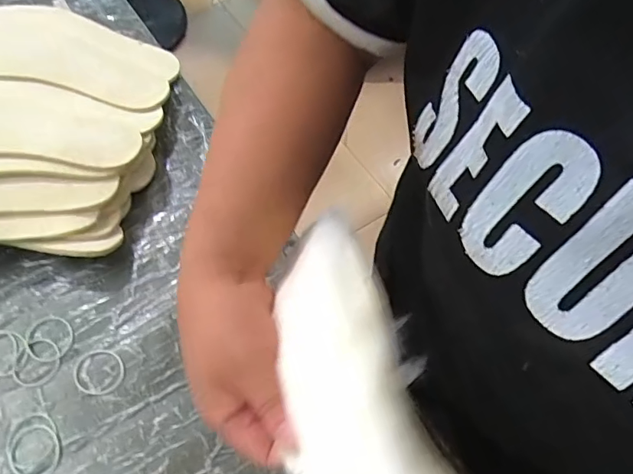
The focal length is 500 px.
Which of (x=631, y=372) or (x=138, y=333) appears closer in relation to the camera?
(x=631, y=372)

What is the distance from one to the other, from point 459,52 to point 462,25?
0.040ft

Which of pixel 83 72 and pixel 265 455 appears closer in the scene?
pixel 265 455

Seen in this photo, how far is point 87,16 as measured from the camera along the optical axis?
1.982ft

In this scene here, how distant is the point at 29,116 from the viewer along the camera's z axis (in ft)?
1.579

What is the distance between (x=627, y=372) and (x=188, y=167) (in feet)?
1.405

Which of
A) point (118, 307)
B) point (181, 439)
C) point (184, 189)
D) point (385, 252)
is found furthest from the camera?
point (385, 252)

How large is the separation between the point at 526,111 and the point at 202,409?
215 millimetres

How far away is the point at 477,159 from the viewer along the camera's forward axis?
23.6 centimetres

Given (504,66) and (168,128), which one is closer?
(504,66)

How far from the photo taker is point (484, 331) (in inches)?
11.50

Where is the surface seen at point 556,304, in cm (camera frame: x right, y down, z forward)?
(10.4, 3.0, 22.5)

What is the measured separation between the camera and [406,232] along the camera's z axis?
550 millimetres

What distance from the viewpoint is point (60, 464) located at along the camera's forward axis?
1.299ft

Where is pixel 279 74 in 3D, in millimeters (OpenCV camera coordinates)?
(-25, -111, 341)

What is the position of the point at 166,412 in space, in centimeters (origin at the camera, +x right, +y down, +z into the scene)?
(-12.7, 14.9, 41.9)

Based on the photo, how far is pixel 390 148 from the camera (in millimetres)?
1514

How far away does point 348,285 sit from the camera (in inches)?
9.88

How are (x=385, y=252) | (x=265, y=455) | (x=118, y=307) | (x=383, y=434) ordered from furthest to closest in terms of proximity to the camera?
(x=385, y=252), (x=118, y=307), (x=265, y=455), (x=383, y=434)

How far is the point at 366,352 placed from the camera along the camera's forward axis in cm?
22.7

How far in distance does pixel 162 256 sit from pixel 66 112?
7.26 inches

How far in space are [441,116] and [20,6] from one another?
1.934 feet

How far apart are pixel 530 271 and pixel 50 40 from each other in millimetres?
565
